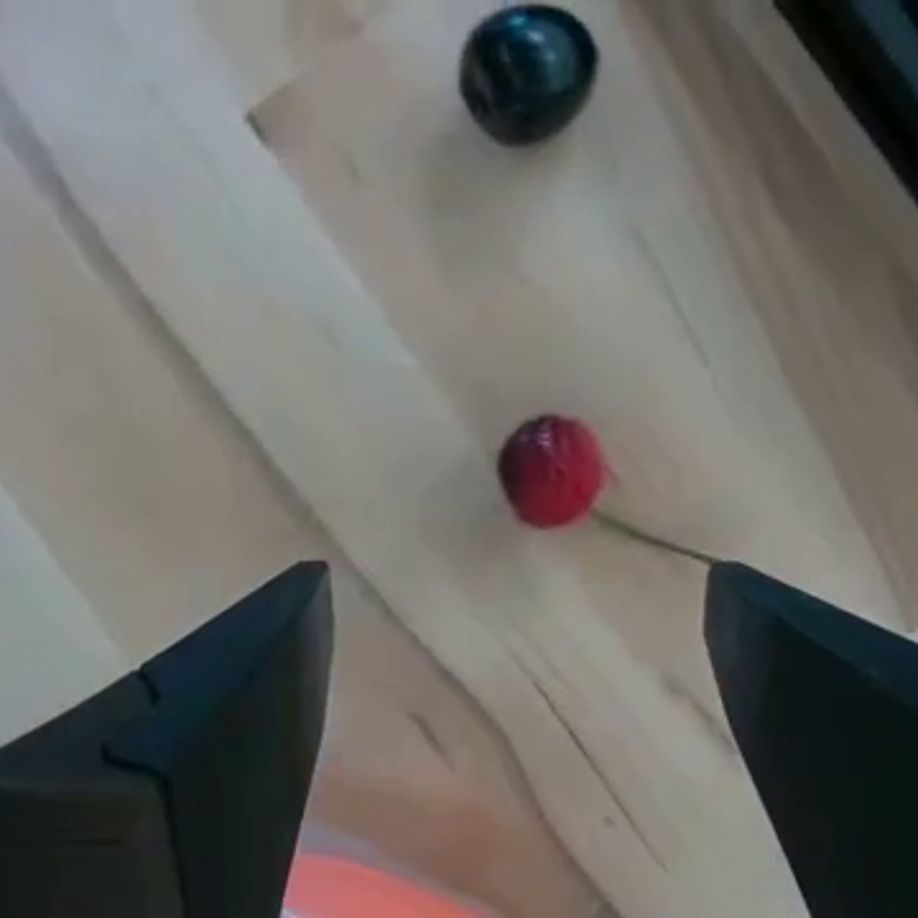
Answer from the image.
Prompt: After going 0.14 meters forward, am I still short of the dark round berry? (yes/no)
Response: No.

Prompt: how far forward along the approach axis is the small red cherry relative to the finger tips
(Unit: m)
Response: 0.046

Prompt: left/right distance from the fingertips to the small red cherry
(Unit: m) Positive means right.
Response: 0.006

